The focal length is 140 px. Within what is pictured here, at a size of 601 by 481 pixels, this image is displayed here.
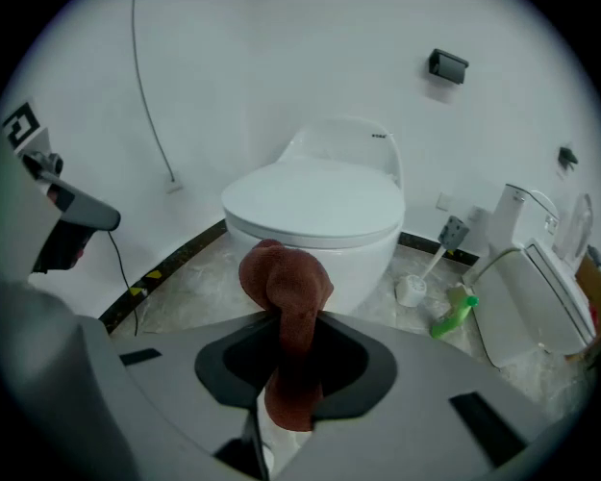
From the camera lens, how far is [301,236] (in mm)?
152

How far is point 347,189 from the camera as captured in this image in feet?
0.77

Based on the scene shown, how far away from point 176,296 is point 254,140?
1026mm

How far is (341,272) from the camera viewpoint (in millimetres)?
182

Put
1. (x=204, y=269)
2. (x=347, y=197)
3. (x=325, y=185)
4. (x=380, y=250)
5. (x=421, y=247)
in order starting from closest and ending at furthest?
(x=380, y=250) < (x=347, y=197) < (x=325, y=185) < (x=204, y=269) < (x=421, y=247)

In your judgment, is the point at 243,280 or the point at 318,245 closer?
the point at 243,280

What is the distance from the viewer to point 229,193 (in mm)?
225

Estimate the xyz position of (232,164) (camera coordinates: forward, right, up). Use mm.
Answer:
(810, -432, 477)

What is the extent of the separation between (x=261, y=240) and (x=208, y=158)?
2.578ft

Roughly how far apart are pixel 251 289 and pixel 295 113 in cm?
96.6

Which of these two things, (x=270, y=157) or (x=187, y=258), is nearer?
(x=187, y=258)

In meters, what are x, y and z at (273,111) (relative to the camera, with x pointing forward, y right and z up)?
(0.711, -0.168, 0.796)

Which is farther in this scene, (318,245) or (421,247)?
(421,247)

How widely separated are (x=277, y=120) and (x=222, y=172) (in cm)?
46.3

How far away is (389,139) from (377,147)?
0.166 ft

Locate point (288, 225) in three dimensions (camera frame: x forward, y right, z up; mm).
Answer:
(153, -12, 16)

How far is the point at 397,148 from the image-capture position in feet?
1.24

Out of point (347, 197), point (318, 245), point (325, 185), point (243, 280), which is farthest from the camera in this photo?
point (325, 185)

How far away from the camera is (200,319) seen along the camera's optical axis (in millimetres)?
433

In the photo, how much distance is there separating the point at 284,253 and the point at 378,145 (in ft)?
1.72

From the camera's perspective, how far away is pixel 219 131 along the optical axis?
643 mm

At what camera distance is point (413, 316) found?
466 millimetres

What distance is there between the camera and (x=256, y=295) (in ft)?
0.33
